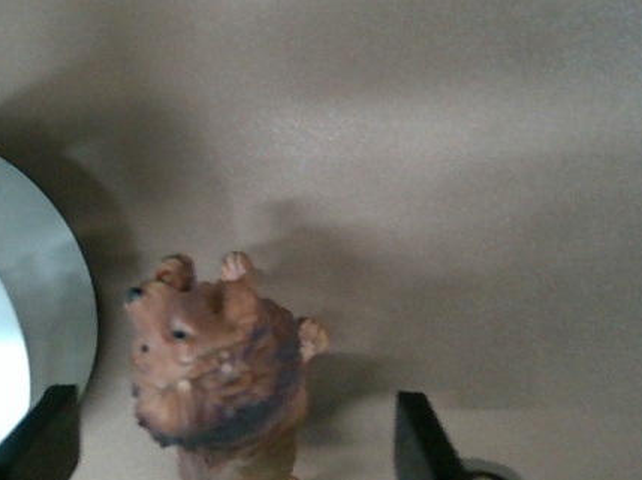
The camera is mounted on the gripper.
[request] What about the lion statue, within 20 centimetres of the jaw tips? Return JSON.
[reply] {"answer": true}
